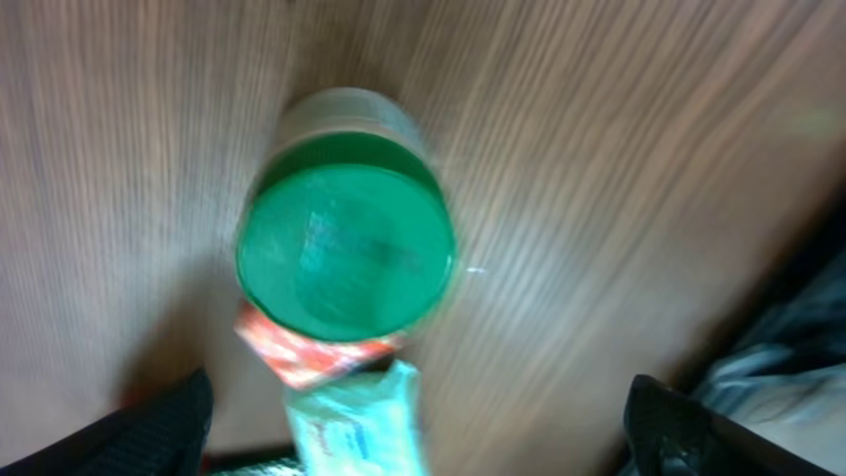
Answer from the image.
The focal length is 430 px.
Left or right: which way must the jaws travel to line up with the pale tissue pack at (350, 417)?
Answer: left
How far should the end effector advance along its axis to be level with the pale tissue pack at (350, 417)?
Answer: roughly 11 centimetres
